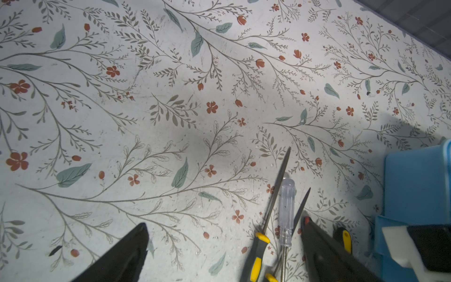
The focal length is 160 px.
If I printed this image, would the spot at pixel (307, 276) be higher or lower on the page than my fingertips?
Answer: Lower
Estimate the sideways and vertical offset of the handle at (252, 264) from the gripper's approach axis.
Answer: Right by 0.032 m, down by 0.109 m
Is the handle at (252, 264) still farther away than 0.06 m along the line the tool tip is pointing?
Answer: No
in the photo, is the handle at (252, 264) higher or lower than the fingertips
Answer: Lower
